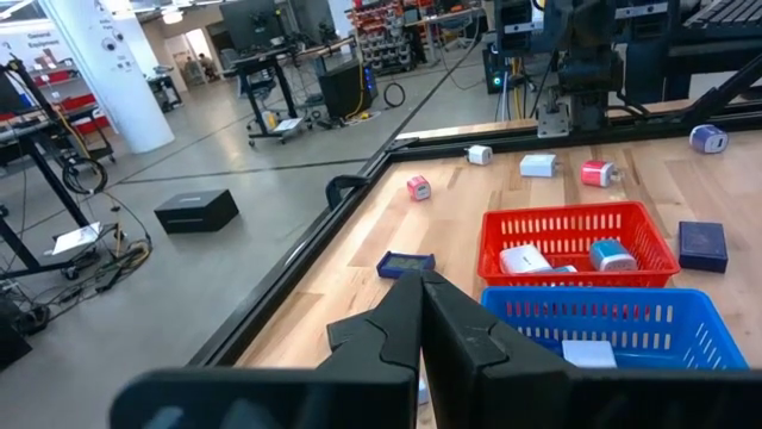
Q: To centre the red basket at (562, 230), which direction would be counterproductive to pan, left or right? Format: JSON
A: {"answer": "left"}
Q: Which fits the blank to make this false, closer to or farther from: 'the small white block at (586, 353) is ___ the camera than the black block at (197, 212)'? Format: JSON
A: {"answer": "farther from"}
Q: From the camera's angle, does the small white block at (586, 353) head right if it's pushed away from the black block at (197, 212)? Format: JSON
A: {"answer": "yes"}
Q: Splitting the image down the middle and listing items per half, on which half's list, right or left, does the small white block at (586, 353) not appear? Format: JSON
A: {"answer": "left"}
